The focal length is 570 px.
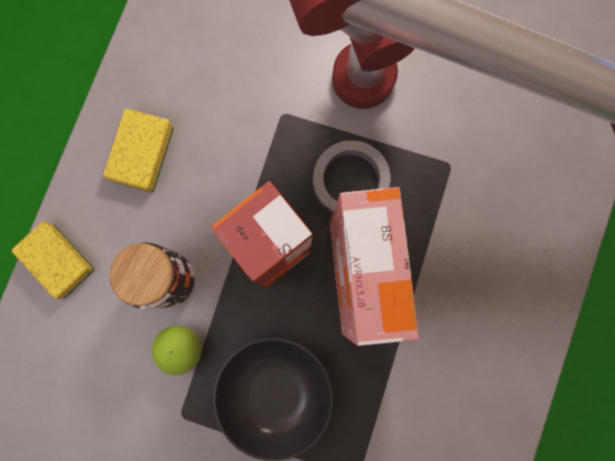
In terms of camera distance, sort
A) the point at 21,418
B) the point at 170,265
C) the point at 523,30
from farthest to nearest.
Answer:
the point at 21,418, the point at 170,265, the point at 523,30

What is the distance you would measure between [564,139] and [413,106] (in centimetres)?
21.1

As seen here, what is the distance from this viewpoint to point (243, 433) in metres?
0.728

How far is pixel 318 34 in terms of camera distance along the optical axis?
1.769 ft

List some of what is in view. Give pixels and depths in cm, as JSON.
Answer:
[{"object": "bowl", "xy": [273, 400], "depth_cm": 75.1}, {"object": "box", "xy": [373, 268], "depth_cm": 56.4}, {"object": "sponge", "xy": [139, 151], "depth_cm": 76.3}]

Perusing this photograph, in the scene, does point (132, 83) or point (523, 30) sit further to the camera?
point (132, 83)

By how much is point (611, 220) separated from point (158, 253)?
146.8 cm

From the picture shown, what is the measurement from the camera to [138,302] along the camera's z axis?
63.5 centimetres

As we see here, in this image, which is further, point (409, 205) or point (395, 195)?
point (409, 205)

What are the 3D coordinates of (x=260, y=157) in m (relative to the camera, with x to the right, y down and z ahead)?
(-0.066, -0.102, 0.797)

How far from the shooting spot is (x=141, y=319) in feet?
2.515

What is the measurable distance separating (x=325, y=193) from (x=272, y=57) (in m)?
0.218

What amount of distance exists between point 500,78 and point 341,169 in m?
0.279

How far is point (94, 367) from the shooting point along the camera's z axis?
758 mm

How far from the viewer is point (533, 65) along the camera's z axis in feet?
1.772

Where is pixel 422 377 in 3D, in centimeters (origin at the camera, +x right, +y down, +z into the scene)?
(15.0, 19.3, 76.2)

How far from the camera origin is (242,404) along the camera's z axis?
0.747 metres

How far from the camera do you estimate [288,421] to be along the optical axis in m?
0.747
